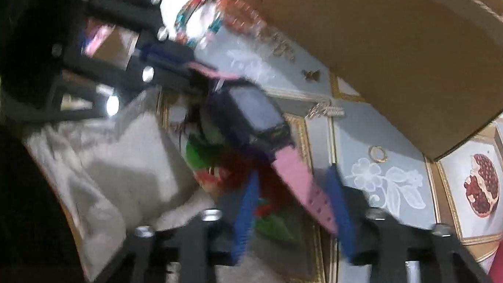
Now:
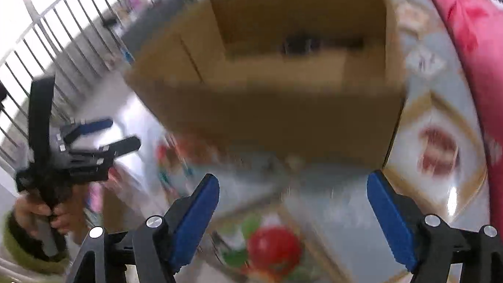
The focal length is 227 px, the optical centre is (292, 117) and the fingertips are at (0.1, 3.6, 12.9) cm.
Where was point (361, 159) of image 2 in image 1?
[418, 136]
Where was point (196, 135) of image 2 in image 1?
[250, 2]
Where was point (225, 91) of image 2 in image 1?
out of view
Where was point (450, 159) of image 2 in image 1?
[489, 203]
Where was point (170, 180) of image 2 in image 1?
[186, 26]
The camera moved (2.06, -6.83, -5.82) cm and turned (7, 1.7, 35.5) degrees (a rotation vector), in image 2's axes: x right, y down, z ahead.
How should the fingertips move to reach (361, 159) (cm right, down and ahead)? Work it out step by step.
Match in image 1: (418, 136)
Lens distortion: too large to triangulate
Estimated depth ≈ 20.7 cm
Right of the camera ≈ 6.6 cm
Down from the camera ≈ 4.0 cm
Offset = (right, down, depth) - fingertips = (6.6, 4.0, 20.7) - (0.1, 3.6, 12.9) = (6.5, 0.4, 7.8) cm
Between the fingers? no
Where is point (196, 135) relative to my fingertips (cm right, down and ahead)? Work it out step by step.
Match in image 1: (250, 2)
Lens distortion: too large to triangulate
Estimated depth ≈ 26.9 cm
Right of the camera ≈ -12.1 cm
Down from the camera ≈ 2.2 cm
Offset = (right, down, depth) - fingertips = (-12.1, 2.2, 26.9) - (0.1, 3.6, 12.9) = (-12.2, -1.4, 14.0) cm
Between the fingers? no
